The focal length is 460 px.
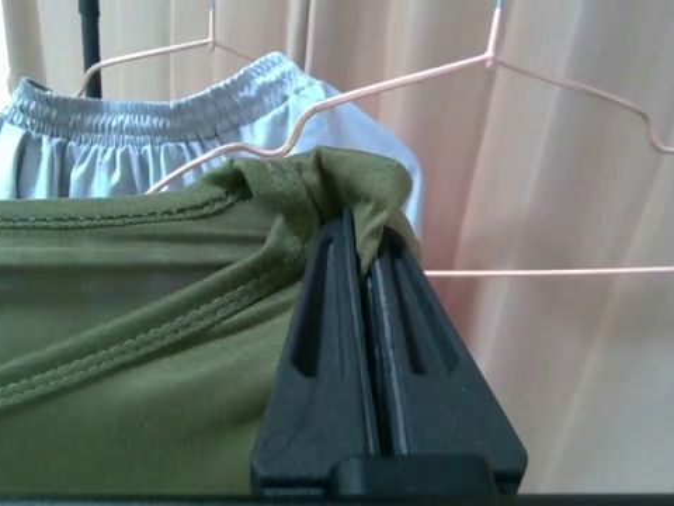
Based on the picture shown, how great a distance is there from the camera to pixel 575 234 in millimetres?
549

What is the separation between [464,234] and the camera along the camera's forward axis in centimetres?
63.5

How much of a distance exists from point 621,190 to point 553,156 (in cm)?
8.1

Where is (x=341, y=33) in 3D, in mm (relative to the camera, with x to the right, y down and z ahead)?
(8, -330, 680)

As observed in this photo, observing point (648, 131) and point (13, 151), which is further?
point (648, 131)

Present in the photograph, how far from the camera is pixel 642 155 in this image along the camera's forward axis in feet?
1.632

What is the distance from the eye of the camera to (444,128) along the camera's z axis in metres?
0.636

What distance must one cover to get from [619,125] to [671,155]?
2.33 inches

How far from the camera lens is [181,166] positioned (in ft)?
1.360

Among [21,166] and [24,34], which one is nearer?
[21,166]

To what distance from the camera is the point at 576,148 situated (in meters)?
0.524

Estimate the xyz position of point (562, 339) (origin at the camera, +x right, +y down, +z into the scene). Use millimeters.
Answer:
(291, 112, 590)

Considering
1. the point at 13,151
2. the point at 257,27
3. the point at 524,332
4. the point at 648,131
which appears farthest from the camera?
the point at 257,27

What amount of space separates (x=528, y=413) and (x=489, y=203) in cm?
30.2

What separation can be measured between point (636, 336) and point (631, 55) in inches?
12.29

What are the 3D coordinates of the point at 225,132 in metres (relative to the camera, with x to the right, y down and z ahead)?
(-0.104, -0.112, 0.422)

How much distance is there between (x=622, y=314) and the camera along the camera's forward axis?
21.26 inches

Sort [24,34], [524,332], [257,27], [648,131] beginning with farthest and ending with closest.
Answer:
[24,34] > [257,27] > [524,332] > [648,131]

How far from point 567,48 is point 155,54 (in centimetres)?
76.4

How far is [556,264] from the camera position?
56.8 centimetres

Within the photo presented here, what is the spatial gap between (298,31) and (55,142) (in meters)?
0.418

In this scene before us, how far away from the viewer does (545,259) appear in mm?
572

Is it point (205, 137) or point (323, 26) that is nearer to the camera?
point (205, 137)
